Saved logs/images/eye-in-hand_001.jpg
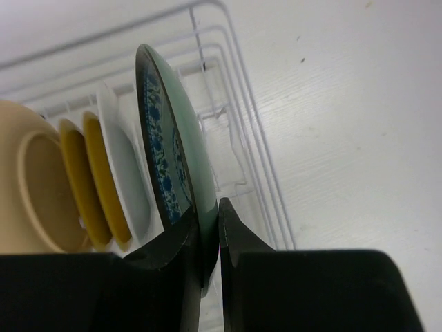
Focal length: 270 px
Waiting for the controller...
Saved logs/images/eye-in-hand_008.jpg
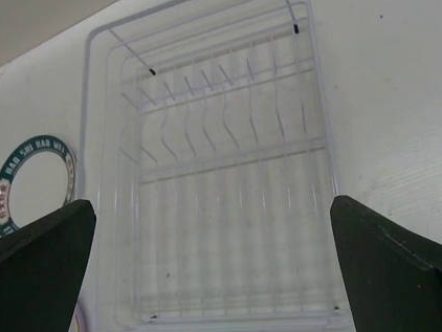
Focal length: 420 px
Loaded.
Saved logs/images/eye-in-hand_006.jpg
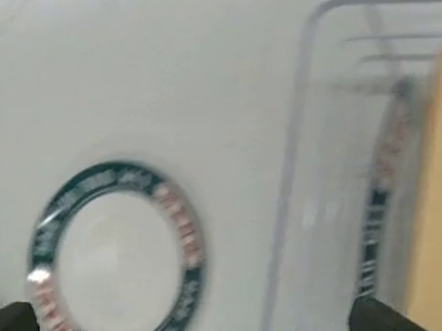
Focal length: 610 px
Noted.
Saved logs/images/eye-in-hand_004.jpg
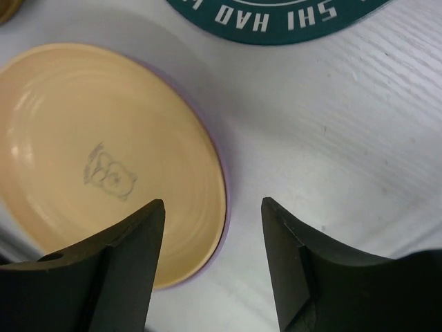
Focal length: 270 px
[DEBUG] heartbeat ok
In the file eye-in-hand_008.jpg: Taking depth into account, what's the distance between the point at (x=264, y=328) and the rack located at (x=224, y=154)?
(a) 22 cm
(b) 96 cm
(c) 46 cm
a
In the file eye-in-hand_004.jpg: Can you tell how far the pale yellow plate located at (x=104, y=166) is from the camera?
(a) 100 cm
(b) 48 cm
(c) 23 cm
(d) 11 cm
c
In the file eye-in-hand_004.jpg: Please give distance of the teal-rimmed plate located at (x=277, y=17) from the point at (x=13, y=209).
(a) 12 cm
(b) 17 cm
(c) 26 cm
c
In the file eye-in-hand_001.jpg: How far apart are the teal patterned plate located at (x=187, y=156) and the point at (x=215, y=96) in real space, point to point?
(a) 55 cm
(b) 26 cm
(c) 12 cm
b
